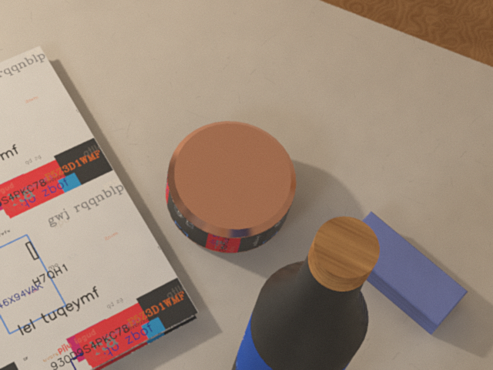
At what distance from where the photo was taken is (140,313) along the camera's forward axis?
27.78 inches

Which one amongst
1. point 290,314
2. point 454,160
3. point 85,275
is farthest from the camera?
point 454,160

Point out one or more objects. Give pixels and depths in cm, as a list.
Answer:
- bottle (313, 304): 53.2 cm

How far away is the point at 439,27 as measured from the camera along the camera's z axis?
3.528 ft

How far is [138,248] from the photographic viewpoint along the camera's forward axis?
0.724 m

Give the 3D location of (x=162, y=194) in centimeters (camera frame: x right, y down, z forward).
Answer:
(-5.7, 0.7, 75.6)

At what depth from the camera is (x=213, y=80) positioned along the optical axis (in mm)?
799

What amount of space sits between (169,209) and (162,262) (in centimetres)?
3.9

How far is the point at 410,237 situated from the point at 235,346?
14.6cm

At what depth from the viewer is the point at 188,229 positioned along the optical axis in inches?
28.65

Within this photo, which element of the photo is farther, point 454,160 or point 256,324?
point 454,160

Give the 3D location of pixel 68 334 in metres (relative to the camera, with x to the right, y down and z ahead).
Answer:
(-0.111, 0.093, 0.694)

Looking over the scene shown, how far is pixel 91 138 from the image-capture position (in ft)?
2.476

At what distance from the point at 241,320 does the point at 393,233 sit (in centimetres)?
11.6

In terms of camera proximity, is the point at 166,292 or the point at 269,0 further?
the point at 269,0

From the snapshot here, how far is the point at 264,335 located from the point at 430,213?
23.9 centimetres

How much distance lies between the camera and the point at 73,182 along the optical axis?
0.739 m

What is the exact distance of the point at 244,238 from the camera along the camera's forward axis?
0.718 metres
